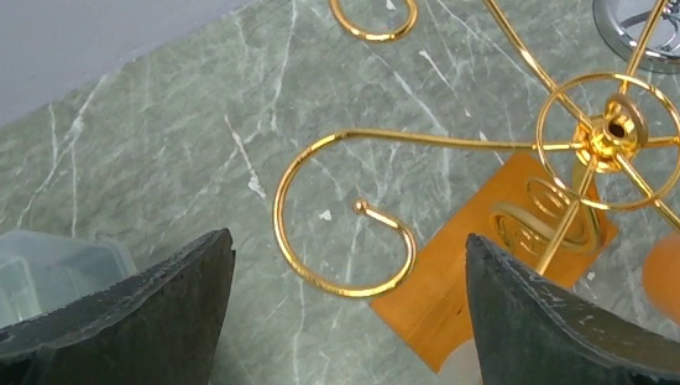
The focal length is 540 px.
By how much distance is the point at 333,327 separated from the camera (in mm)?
502

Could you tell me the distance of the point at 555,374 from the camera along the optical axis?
0.250ft

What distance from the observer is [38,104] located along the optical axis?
60.5 cm

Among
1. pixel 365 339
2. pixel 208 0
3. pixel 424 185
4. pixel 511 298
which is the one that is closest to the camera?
pixel 511 298

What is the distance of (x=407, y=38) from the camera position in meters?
0.584

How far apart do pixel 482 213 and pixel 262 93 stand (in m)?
0.266

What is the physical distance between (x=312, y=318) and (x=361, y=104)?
8.86 inches

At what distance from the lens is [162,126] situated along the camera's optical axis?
0.582m

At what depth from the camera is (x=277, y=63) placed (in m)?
0.591

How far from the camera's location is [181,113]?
58.5 centimetres

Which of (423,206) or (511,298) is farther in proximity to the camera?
(423,206)

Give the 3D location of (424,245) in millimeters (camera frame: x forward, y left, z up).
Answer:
(515, -83, -51)

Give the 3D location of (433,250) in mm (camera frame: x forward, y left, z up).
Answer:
(493, -87, -54)

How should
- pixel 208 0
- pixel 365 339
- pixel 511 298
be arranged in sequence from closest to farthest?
1. pixel 511 298
2. pixel 365 339
3. pixel 208 0

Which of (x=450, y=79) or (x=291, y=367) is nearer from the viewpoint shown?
(x=291, y=367)

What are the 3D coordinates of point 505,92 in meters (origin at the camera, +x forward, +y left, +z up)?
(0.553, -0.175, 0.106)

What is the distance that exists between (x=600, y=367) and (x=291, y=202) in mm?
487

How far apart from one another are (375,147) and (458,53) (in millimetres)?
141

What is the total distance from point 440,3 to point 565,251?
1.002ft

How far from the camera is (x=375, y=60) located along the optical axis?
1.901 feet

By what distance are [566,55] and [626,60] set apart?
6.2cm

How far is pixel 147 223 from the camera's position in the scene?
55.1 cm
